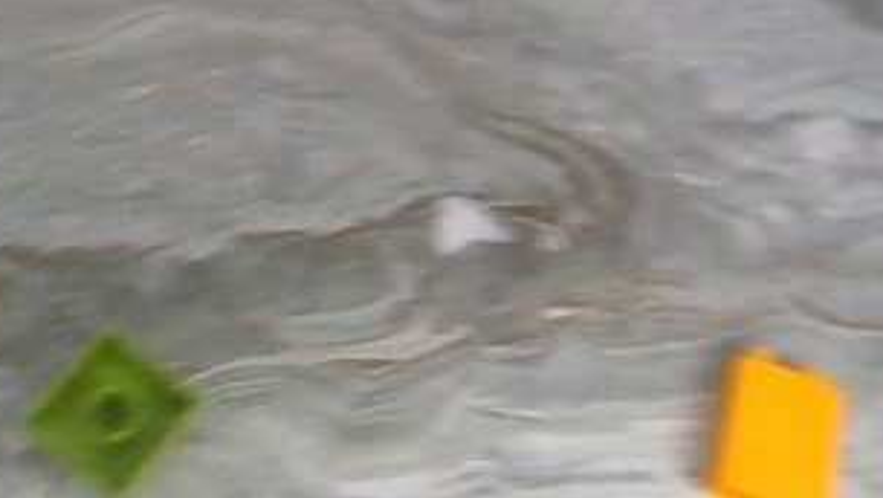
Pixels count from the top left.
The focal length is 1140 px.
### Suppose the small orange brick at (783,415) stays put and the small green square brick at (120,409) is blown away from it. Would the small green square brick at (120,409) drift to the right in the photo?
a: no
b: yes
a

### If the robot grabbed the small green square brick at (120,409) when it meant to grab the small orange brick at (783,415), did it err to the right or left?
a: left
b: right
a

